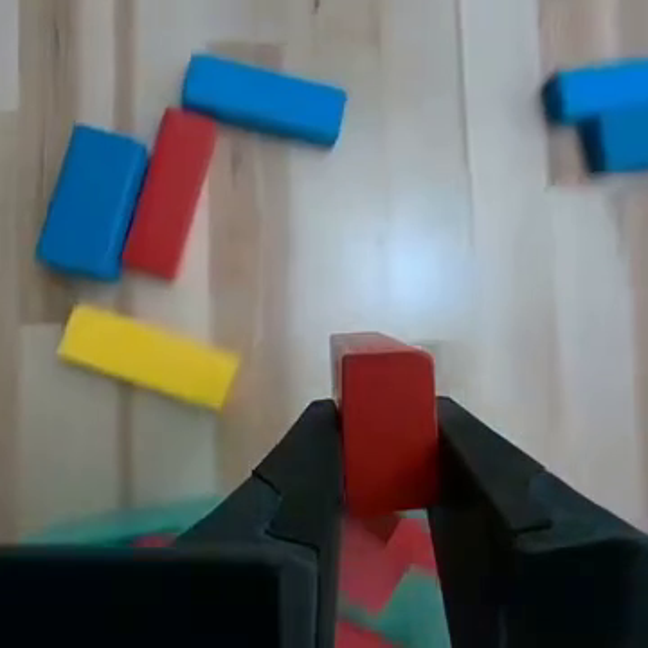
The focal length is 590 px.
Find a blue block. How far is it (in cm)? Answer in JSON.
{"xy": [267, 101], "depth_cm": 27.2}
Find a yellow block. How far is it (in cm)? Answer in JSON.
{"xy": [128, 350], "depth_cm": 25.7}
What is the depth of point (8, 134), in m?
0.269
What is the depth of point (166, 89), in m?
0.281
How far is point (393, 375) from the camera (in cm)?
8.9
